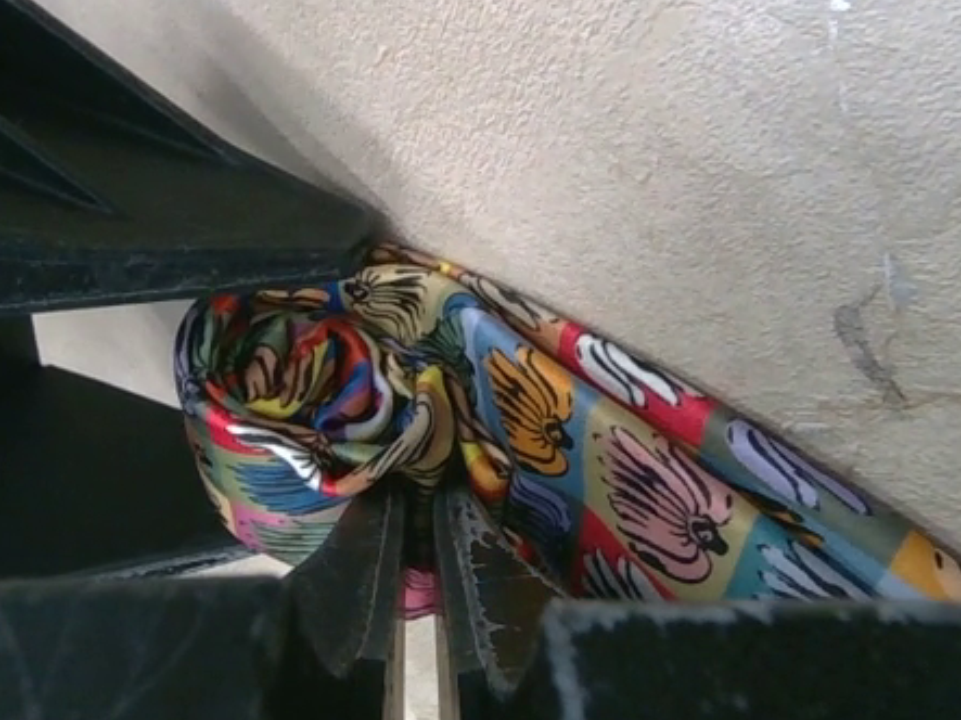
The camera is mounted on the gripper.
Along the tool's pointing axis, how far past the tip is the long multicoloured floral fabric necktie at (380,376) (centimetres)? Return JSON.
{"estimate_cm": 0.7}
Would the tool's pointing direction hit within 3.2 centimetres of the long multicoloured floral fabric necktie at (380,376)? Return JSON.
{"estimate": true}
